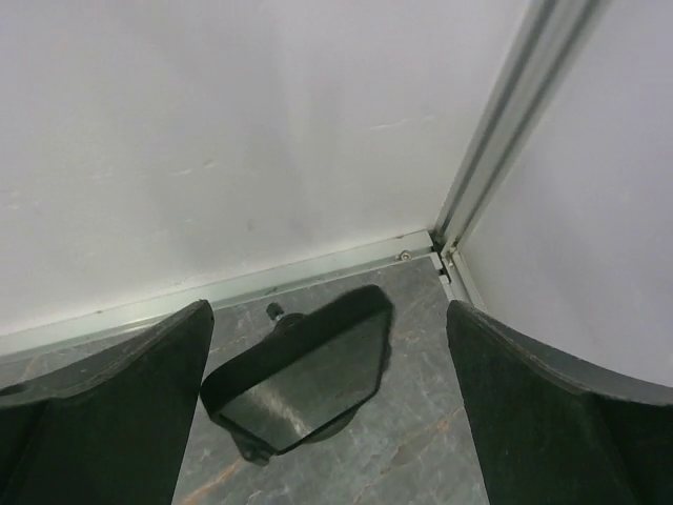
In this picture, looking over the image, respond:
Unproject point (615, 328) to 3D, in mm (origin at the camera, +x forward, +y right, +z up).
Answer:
(270, 186, -50)

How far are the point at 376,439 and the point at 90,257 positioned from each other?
30.1cm

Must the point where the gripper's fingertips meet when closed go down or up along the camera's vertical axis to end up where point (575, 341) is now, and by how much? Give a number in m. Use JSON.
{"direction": "down", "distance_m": 0.046}

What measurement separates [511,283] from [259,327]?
0.250 metres

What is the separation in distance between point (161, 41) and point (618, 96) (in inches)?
9.70

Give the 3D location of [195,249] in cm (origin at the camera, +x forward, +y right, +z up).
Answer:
(38.9, -13.2, 0.3)

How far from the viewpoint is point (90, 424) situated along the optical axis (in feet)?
0.245

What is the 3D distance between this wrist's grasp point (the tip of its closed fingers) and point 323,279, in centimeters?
30.2

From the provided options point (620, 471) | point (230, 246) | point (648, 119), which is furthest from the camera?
point (230, 246)

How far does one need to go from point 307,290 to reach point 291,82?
23.8 centimetres

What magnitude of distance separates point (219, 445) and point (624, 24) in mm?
422

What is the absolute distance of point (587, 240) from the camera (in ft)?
0.904

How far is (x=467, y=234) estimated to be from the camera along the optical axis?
44.2 centimetres

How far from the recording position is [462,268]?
457 millimetres

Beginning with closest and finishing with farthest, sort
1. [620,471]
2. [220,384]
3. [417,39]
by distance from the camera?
[620,471] → [220,384] → [417,39]

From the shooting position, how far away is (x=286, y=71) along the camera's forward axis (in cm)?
24.0

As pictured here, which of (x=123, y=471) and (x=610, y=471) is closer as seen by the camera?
(x=610, y=471)

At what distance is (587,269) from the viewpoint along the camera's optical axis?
0.282 m

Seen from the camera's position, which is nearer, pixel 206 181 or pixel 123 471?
pixel 123 471

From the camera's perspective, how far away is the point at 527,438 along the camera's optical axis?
0.089 m

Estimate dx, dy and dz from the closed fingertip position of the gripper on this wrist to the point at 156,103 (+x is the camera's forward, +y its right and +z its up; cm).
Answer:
(8.6, -10.1, 10.7)

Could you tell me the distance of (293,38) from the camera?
0.731ft

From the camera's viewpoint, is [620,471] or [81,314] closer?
[620,471]

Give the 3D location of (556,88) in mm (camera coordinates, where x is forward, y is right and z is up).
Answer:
(268, 146, 108)

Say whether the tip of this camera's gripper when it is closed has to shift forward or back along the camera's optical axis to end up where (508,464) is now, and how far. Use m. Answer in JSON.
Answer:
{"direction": "back", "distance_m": 0.050}

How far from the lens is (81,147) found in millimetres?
248

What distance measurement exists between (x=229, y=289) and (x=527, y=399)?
15.25 inches
